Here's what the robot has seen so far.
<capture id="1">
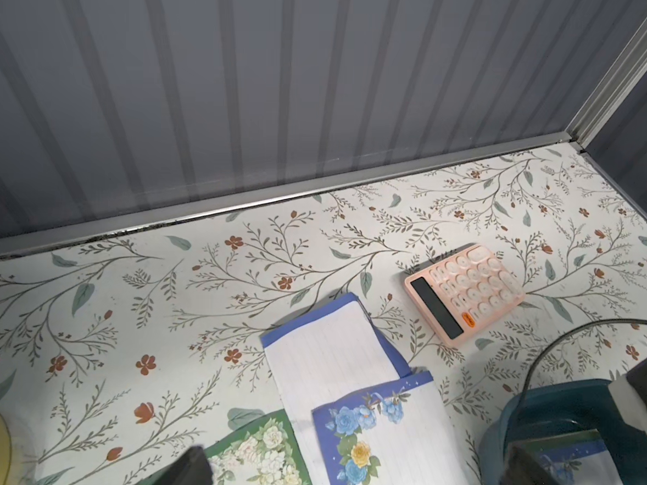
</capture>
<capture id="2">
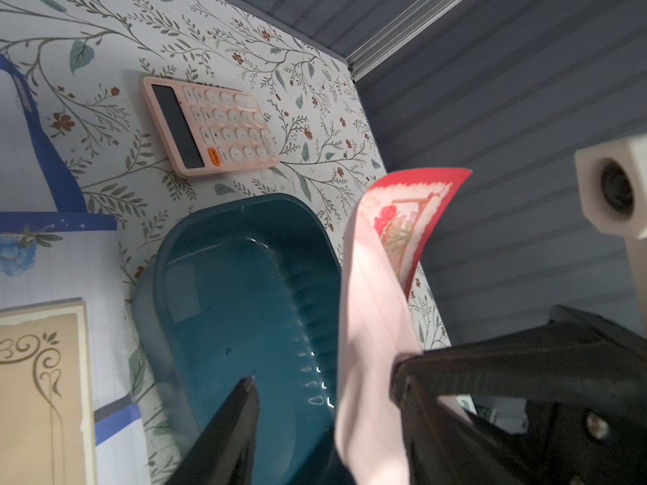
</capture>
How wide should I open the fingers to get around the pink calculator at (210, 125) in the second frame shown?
Approx. 8.8 cm
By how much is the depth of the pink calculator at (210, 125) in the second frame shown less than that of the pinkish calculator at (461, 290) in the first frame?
11.6 cm
